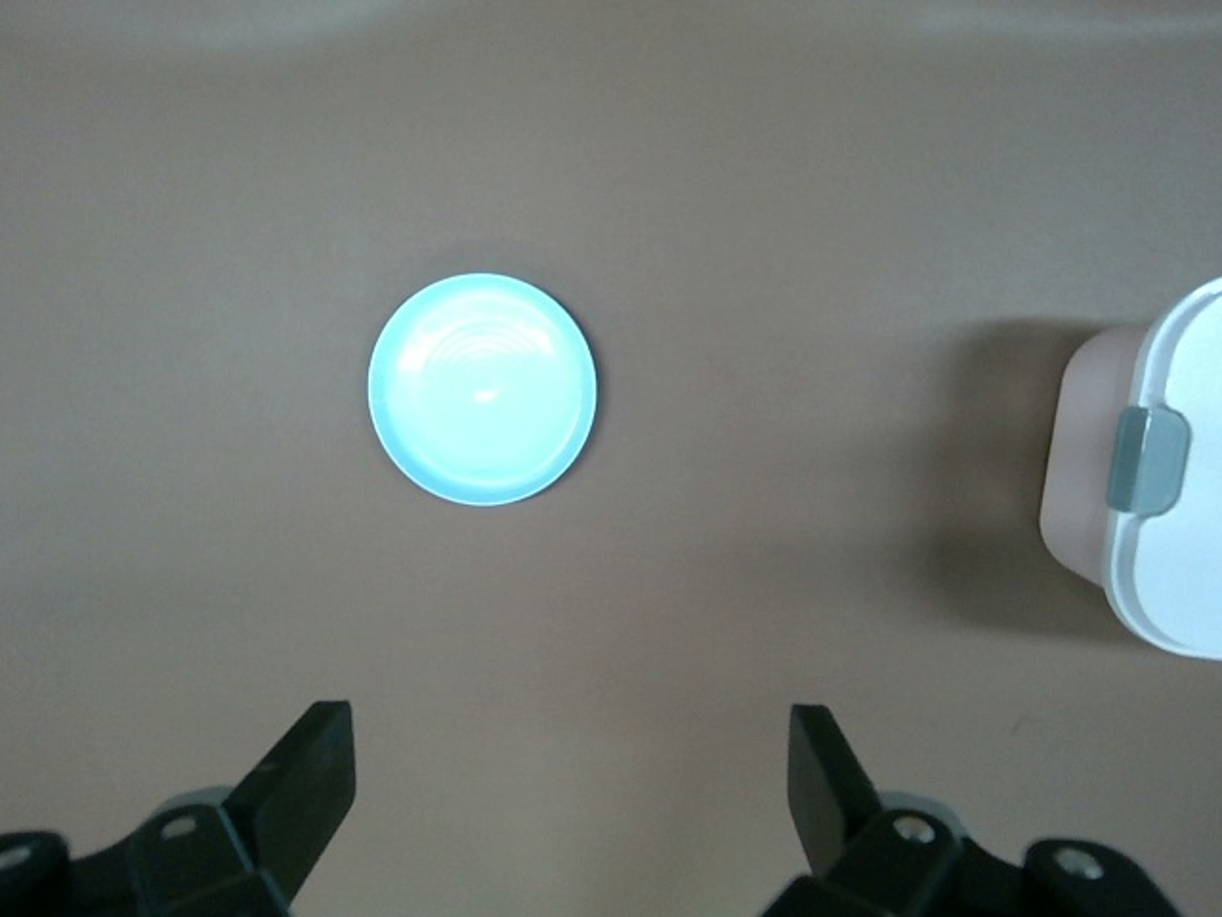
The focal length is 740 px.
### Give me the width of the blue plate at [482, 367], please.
18.4 centimetres

